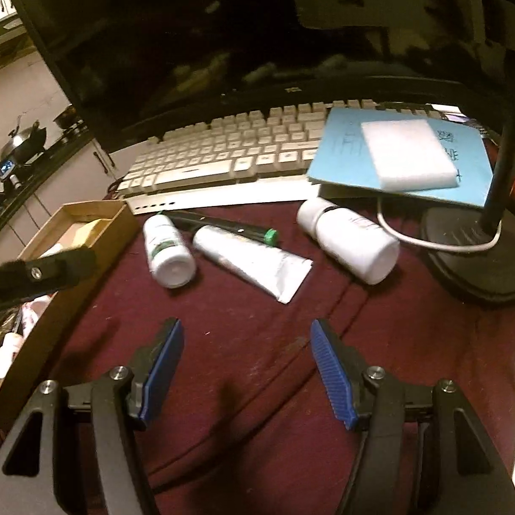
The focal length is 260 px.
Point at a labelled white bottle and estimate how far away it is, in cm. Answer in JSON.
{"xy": [167, 255], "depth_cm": 19.2}
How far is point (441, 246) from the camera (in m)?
0.14
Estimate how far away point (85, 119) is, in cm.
36.0
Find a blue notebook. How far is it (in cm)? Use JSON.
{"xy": [343, 149], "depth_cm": 21.4}
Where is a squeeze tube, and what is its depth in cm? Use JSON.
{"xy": [256, 264], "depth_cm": 18.8}
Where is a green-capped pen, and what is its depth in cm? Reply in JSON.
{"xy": [225, 224], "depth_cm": 22.4}
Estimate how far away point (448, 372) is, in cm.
10.2
